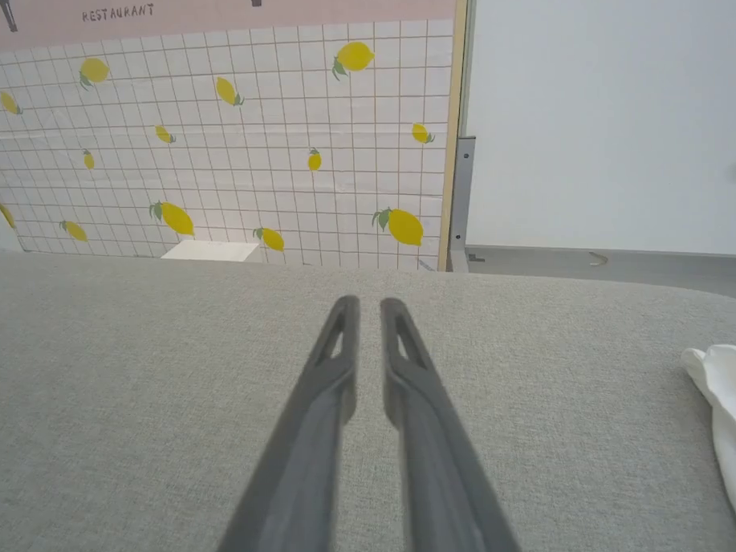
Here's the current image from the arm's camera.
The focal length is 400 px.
> In the actual world, the surface at 731,273 is how far from the surface at 132,164?
~61.5in
> If you stretched a string from the surface at 468,251 straight to the surface at 327,87, how long would it be?
~23.2in
> depth from camera for the surface at 81,82
~34.0in
> Can you estimate how far the surface at 81,82 is from the surface at 491,133?
~37.9in
